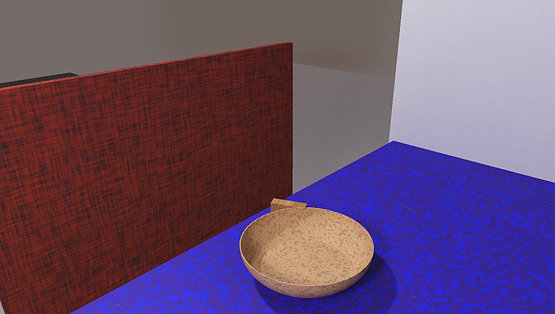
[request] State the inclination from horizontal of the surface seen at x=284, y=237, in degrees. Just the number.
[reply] 40
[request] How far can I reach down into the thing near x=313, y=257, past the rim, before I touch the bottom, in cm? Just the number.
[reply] 4
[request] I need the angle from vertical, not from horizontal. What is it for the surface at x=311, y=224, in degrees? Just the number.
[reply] 37
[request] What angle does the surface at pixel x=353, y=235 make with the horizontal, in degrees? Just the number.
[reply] 60
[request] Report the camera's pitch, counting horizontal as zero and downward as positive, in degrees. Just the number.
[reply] 23
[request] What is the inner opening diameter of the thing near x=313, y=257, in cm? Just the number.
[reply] 18
